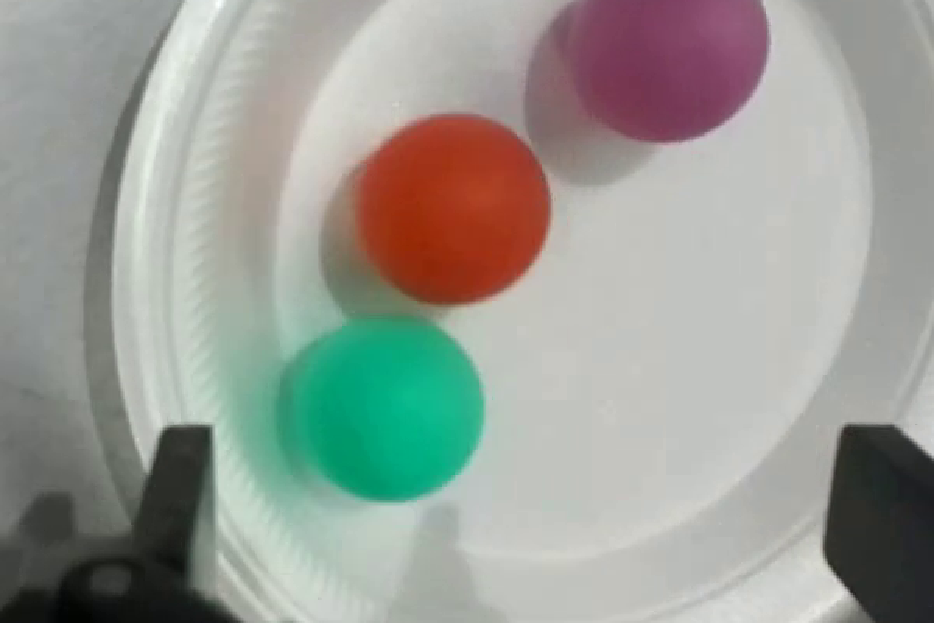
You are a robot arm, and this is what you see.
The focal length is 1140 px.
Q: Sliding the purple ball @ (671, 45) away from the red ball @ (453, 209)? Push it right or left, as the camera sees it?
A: right
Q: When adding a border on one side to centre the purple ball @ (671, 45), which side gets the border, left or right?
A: right
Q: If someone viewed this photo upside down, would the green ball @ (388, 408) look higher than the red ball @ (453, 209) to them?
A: yes
